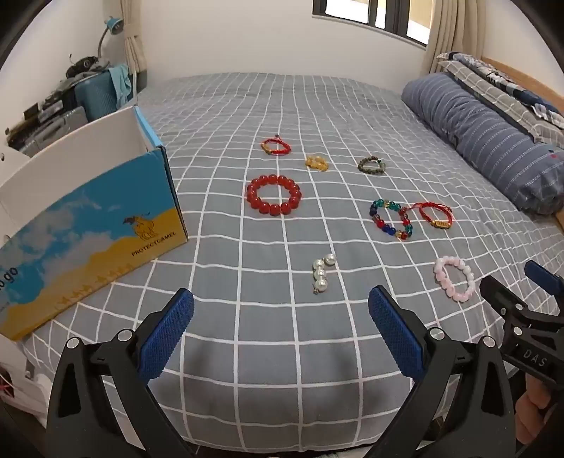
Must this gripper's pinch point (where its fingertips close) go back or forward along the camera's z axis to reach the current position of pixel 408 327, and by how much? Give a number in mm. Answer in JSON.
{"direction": "back", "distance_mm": 61}

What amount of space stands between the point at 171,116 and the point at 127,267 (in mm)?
623

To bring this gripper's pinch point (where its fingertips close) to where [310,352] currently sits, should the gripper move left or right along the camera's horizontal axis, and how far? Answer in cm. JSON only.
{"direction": "right", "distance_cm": 2.4}

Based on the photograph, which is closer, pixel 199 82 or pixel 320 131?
pixel 320 131

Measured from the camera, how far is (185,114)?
59.7 cm

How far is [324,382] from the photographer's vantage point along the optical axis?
13.5cm

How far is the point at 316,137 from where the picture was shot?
45.8 cm

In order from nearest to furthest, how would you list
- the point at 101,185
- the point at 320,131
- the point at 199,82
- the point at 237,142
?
1. the point at 101,185
2. the point at 237,142
3. the point at 320,131
4. the point at 199,82

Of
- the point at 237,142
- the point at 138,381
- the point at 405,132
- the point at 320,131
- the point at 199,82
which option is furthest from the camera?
the point at 199,82

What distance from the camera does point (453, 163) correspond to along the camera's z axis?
473 millimetres

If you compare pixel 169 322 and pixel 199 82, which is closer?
pixel 169 322

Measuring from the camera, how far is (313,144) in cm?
42.9

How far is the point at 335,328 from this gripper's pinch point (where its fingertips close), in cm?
7.6

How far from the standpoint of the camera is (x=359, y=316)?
17.4 centimetres

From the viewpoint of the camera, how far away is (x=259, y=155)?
36.7cm

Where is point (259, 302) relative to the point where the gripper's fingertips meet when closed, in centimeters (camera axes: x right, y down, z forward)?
(-1.9, 2.8, 5.5)

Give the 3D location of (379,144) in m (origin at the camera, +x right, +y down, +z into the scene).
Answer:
(0.254, -0.225, 0.484)

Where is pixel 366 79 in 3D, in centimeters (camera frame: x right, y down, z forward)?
(49.0, -87.2, 94.5)

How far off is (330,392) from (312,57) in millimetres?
1306

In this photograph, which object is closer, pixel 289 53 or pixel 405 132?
pixel 405 132

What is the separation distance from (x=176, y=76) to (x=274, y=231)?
1285 mm

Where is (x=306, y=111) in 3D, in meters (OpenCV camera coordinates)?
(0.084, -0.393, 0.631)

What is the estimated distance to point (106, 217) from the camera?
0.465ft

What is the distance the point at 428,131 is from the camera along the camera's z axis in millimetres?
699

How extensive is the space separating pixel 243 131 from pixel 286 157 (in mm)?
167

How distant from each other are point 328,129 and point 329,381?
0.549 meters

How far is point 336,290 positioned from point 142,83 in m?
1.518
